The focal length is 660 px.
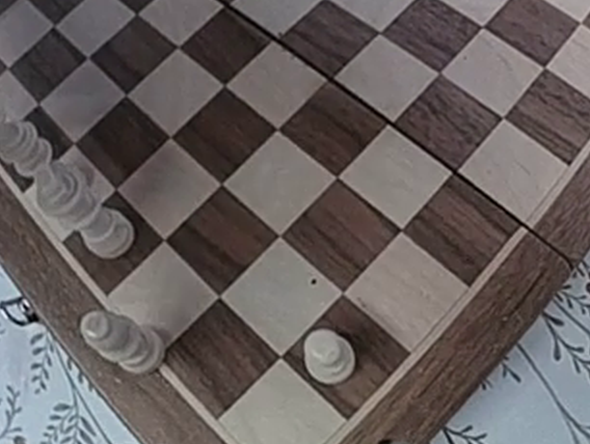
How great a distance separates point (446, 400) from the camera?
20.3cm

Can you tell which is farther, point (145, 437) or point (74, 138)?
point (74, 138)

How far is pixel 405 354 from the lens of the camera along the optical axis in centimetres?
21.0

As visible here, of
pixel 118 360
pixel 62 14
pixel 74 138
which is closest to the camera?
pixel 118 360

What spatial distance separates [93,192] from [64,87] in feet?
0.19

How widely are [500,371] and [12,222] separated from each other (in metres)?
0.20

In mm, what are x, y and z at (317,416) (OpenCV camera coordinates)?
(7, 63, 207)

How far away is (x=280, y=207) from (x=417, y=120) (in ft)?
0.20

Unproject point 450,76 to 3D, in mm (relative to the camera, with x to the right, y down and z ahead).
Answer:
(60, -55, 244)

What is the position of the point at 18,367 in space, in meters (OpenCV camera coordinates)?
(-0.113, 0.063, 0.253)

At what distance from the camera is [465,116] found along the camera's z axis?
0.24 meters

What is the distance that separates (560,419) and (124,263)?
0.17 metres

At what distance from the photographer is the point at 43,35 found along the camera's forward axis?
11.12 inches

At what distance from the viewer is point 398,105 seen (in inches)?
9.55

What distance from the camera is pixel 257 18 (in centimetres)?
26.7

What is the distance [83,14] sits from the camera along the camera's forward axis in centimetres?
28.3

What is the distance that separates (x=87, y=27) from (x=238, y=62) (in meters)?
0.08

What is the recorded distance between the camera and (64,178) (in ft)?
0.77

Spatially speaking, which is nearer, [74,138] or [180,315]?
[180,315]

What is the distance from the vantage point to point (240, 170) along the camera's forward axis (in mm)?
242

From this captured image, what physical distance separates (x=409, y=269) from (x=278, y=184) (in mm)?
57

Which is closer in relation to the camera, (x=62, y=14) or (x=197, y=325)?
(x=197, y=325)

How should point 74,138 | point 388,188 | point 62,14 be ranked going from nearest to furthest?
point 388,188 → point 74,138 → point 62,14
